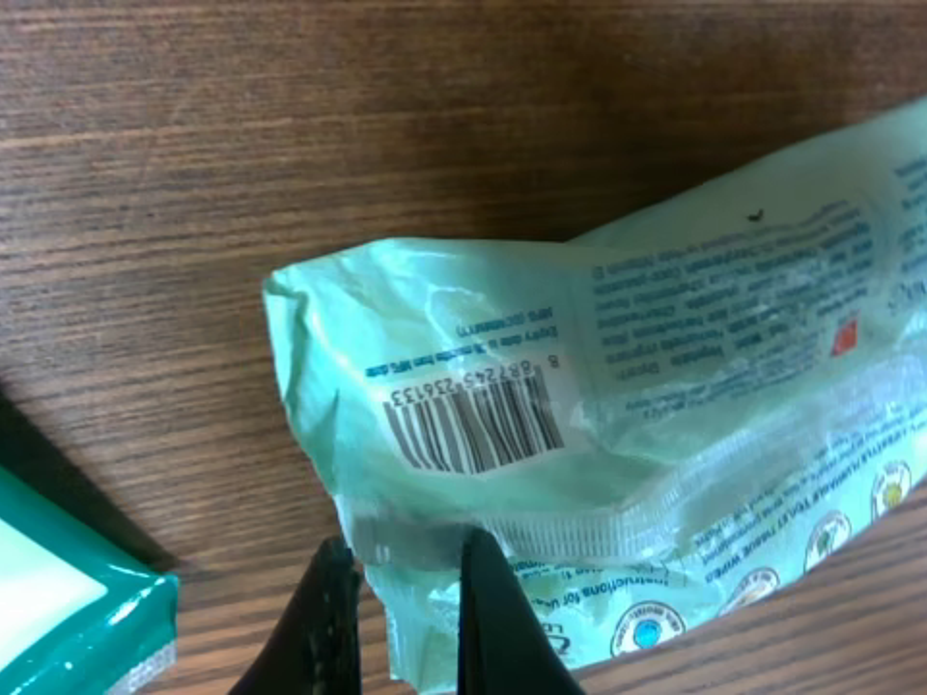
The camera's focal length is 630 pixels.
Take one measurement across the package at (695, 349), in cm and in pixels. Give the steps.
Real size ~ 6.6 cm
Opposite edges: (655, 207), (764, 593)
Size in pixels = sqrt((764 - 655)**2 + (593 - 207)**2) = 401 px
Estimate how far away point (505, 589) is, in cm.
6.9
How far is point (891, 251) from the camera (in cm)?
10.0
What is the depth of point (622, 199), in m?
0.109
